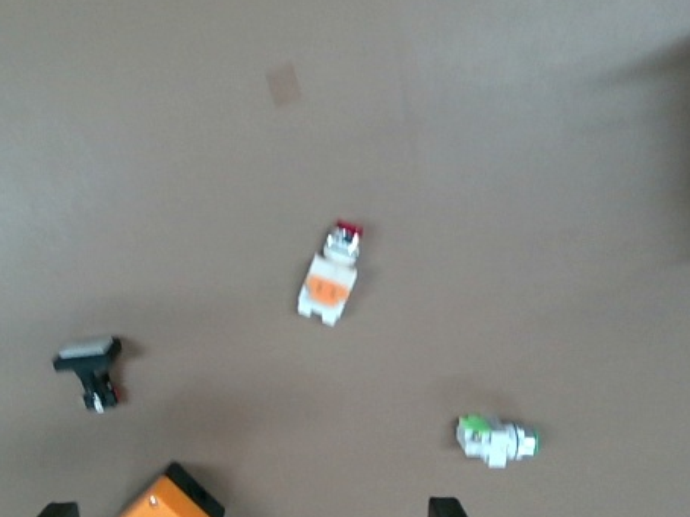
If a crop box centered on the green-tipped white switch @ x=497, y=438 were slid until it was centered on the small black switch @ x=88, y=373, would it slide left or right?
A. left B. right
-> A
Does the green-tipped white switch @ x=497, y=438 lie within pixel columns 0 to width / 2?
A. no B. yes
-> A
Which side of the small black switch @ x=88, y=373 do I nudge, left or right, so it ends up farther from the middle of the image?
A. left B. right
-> B
